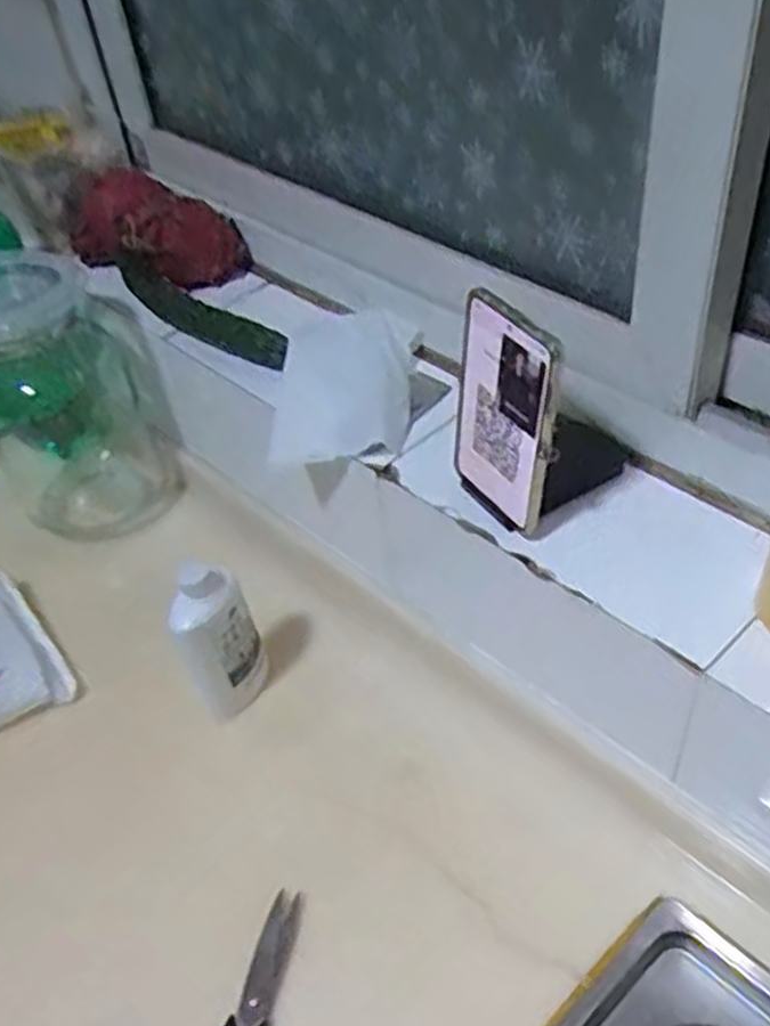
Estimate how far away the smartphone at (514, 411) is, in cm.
59.7
